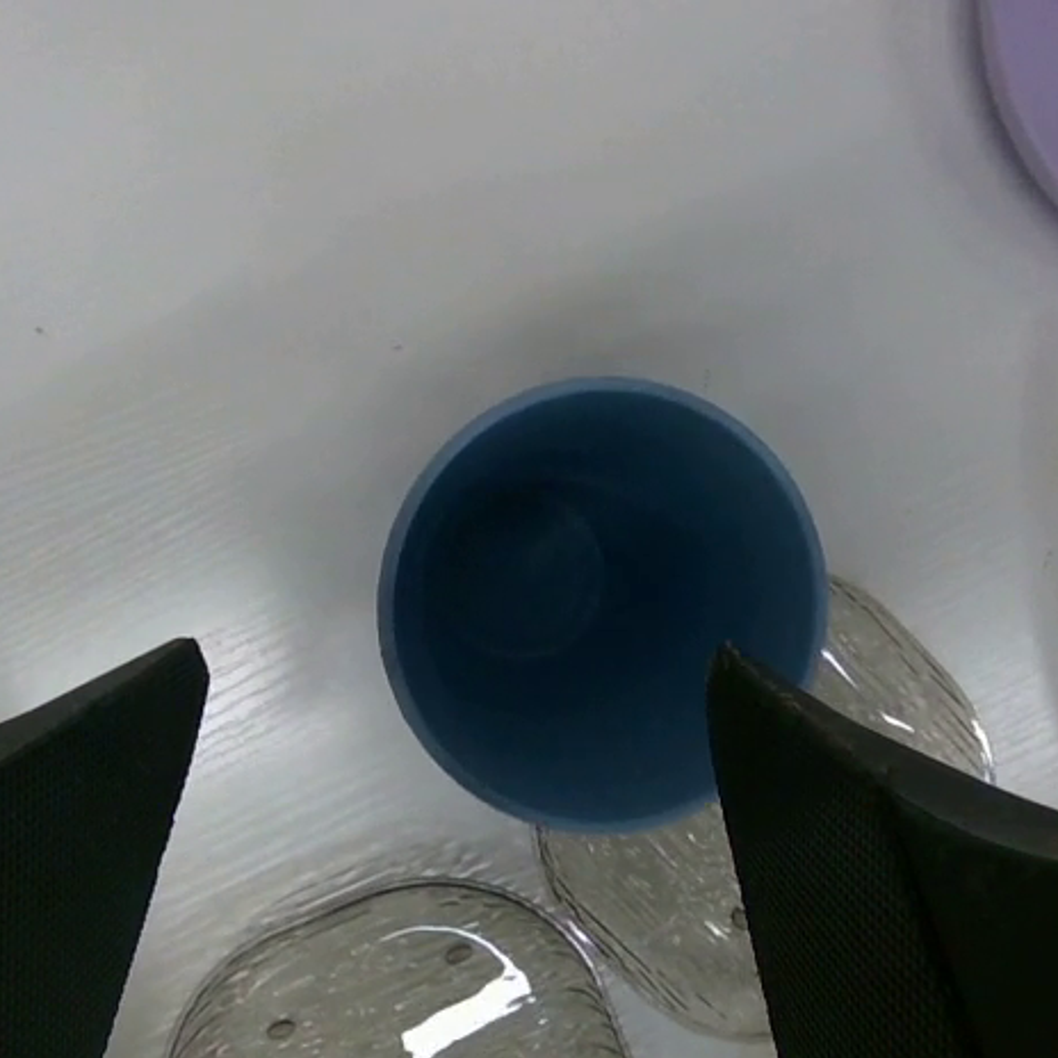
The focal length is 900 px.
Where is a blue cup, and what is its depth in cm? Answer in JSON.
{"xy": [605, 530], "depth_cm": 28.8}
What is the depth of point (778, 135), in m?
0.30
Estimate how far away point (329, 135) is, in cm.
28.7
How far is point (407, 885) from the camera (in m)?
0.29
